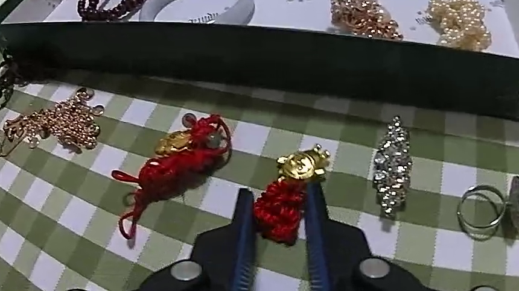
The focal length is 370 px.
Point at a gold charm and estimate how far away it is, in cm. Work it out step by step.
Position in the image: (308, 164)
Opposite edges: (278, 169), (329, 159)
Apparent size = √((329 − 278)² + (169 − 159)²) = 52 px
Real size ≈ 2.0 cm
Depth = focal length × real size / apparent size = 370 × 2.0 / 52 = 14.2 cm
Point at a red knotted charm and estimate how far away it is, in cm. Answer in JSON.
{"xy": [277, 210], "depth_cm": 12.2}
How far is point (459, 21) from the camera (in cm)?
16.8
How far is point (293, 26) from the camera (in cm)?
19.8
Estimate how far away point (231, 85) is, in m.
0.175
